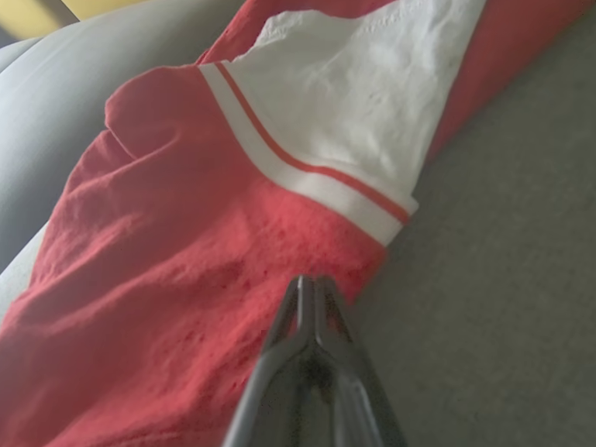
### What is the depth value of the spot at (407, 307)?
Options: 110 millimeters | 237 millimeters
110 millimeters

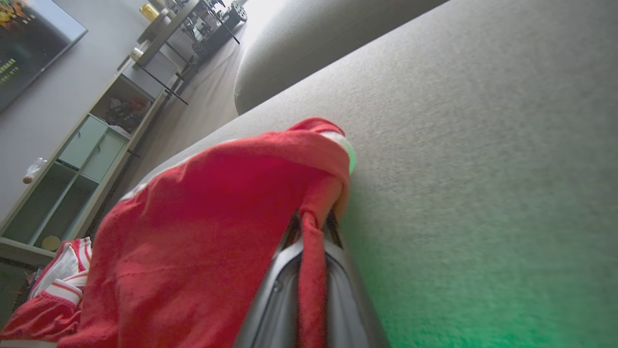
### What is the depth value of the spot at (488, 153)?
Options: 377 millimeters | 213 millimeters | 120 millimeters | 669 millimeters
120 millimeters

